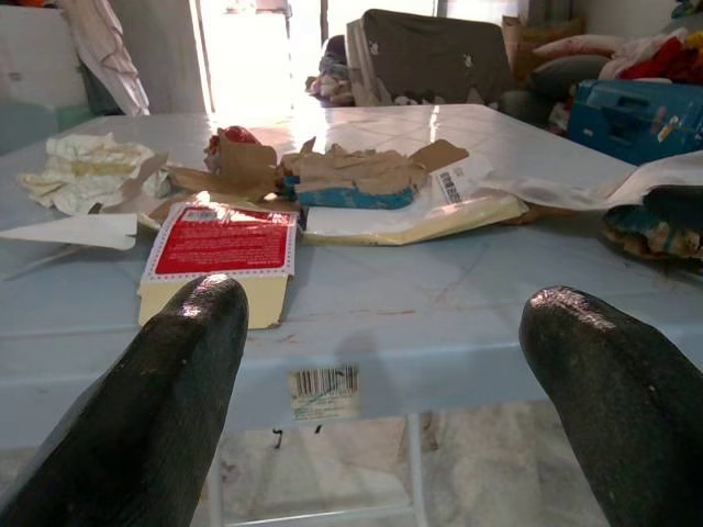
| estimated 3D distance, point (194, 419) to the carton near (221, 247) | 210 mm |
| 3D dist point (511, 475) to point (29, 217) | 1003 mm |
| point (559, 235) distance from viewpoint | 328 mm |
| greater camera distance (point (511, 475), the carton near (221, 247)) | point (511, 475) |
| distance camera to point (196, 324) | 77 mm |
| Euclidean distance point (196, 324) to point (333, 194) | 280 mm |
